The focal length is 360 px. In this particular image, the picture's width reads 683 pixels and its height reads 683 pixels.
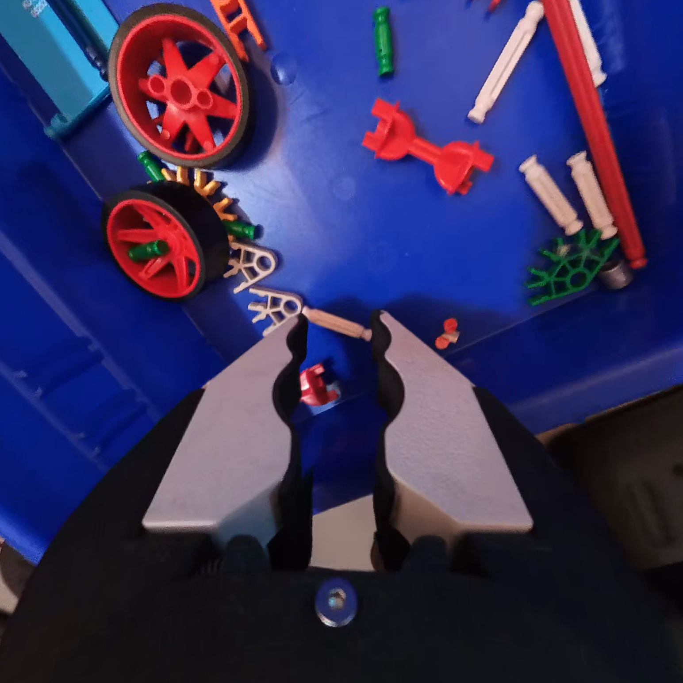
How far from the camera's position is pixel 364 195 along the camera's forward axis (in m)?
0.14

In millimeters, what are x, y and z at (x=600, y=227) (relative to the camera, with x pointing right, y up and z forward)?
(97, 42, 135)

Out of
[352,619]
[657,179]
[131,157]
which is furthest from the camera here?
[131,157]

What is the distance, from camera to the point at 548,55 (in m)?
0.12

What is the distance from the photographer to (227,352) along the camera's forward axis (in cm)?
17.0

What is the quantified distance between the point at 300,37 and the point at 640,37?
0.335ft

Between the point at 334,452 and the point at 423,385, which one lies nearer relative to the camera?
the point at 423,385

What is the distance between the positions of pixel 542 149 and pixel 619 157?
2.6cm

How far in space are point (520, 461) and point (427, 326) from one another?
0.09 meters

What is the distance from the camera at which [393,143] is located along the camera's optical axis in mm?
125

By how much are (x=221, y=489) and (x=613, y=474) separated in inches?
7.25

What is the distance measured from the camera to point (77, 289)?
12.4 centimetres

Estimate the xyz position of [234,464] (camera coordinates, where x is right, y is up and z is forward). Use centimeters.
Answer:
(-2.2, -2.5, 7.2)

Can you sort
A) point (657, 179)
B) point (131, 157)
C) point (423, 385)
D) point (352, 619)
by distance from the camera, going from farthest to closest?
point (131, 157) → point (657, 179) → point (423, 385) → point (352, 619)

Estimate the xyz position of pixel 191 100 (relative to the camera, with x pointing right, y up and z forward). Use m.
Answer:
(-0.047, 0.076, 0.115)

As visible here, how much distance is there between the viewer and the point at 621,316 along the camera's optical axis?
129 millimetres

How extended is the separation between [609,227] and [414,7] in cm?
10.1

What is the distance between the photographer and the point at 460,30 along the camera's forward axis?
0.396ft

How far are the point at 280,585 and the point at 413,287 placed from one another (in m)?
0.13

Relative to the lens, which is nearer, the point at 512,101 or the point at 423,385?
the point at 423,385

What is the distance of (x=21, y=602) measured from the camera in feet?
0.17

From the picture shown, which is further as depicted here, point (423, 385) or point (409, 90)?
point (409, 90)

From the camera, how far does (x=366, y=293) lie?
157mm
